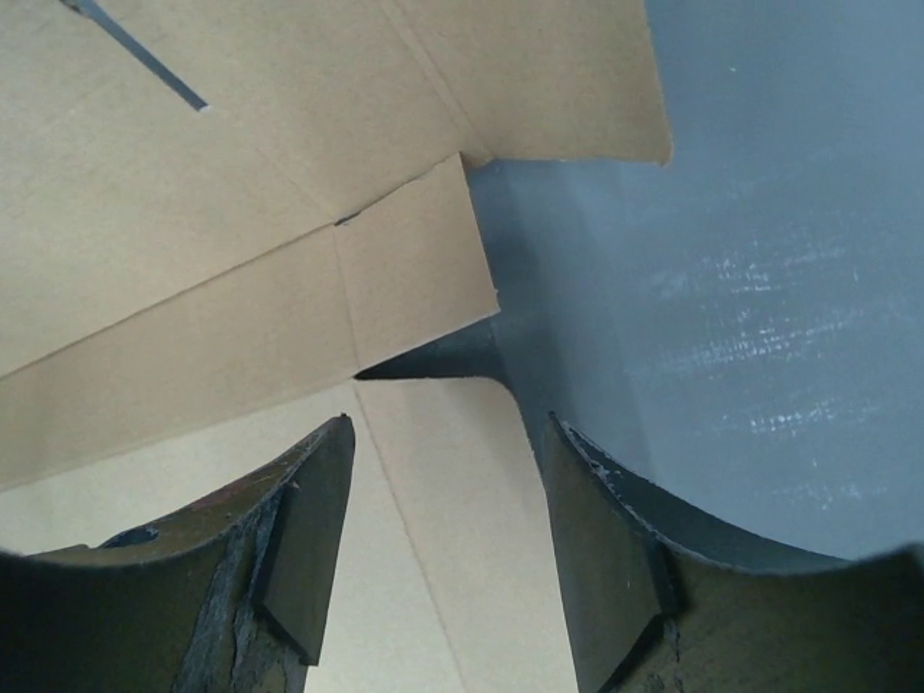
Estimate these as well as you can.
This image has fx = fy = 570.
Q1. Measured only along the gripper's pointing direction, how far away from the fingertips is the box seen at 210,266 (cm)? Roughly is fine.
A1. 9 cm

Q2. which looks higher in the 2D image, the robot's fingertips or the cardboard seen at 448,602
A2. The robot's fingertips

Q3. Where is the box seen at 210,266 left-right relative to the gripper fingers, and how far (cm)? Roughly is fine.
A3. Left 10 cm

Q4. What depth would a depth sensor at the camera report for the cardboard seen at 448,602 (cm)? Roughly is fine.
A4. 23 cm

